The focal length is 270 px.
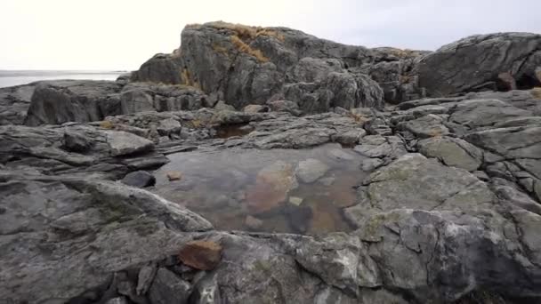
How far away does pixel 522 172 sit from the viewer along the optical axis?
8.57 metres

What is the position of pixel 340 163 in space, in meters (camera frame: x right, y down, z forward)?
(3.08, 0.49, 11.72)

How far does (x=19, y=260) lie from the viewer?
206 inches

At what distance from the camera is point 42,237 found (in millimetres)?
5695

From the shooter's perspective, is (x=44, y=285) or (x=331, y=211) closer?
(x=44, y=285)

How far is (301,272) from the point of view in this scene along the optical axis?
5.68 metres

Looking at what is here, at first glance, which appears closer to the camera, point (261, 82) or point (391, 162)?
point (391, 162)

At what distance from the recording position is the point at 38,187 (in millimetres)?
7000

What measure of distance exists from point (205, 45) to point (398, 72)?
2385 cm

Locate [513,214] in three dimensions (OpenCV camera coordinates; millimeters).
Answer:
(6022, 1552, 6566)

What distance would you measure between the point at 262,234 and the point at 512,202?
673cm

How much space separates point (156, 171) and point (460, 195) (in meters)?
11.0

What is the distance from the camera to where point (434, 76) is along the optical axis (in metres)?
26.8

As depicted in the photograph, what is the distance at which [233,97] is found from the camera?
1302 inches

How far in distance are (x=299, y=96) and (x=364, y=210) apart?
1718 centimetres

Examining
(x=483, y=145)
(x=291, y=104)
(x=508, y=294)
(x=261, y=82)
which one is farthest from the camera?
(x=261, y=82)

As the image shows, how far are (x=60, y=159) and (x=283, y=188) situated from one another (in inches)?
341

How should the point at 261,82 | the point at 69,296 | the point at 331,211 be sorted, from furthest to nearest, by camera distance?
1. the point at 261,82
2. the point at 331,211
3. the point at 69,296

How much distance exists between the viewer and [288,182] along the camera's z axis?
10.1m

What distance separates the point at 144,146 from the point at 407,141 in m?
12.5

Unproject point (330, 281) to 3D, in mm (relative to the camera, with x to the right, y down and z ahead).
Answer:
(1242, 2678, 5488)

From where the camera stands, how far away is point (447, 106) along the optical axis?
1611 centimetres

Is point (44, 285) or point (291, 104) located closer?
point (44, 285)
